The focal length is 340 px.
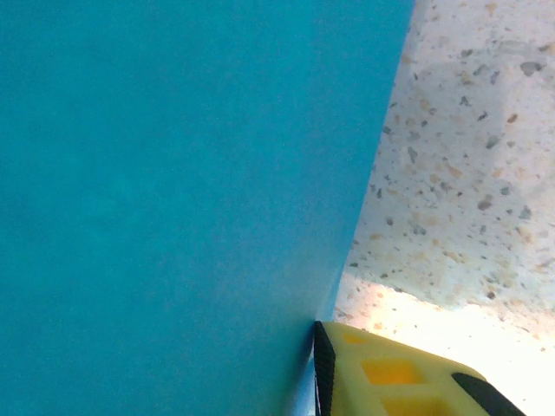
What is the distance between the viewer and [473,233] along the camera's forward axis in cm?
9.6

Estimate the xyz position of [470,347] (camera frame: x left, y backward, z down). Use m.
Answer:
(-0.060, -0.105, 0.043)

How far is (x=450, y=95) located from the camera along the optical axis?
0.291 ft

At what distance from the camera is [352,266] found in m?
0.113

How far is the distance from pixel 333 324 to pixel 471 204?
0.167ft

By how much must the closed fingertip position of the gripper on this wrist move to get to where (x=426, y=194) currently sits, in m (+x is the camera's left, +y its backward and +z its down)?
(-0.041, -0.005, -0.040)

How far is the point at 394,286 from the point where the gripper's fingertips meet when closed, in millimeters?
41

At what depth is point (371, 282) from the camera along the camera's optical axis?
112mm

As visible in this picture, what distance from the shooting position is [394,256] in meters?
0.107

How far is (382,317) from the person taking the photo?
0.373 ft

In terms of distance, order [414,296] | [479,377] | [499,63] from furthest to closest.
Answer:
[414,296] > [499,63] > [479,377]

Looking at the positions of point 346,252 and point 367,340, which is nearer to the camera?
point 367,340

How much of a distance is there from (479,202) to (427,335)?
46 millimetres

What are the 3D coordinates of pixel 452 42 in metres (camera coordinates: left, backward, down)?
(-0.044, -0.085, -0.043)

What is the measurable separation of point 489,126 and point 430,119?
0.014 metres

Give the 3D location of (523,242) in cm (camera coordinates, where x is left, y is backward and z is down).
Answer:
(-6.6, -9.1, 0.8)

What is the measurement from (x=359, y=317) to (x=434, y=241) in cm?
3.7

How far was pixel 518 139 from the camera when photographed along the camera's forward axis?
0.280 feet

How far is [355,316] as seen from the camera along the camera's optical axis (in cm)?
11.8

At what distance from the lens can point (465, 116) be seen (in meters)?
0.089

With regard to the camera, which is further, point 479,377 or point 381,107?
point 381,107

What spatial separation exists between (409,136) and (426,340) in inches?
2.58

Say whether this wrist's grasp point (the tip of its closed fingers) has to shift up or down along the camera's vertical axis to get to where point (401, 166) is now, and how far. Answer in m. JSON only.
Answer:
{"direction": "up", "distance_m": 0.048}

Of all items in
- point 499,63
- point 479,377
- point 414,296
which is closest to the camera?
point 479,377

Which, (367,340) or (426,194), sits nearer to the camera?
(367,340)
